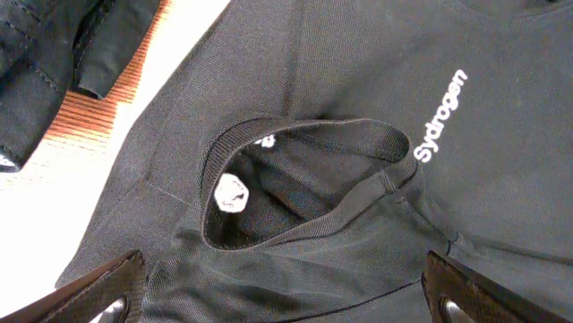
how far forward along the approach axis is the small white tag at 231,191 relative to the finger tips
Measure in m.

0.045 metres

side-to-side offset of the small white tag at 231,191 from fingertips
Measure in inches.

1.0 inches to the left

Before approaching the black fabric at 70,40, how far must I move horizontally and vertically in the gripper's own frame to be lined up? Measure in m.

0.097 metres to the left, 0.064 metres up

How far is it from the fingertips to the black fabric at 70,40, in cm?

13.6 centimetres

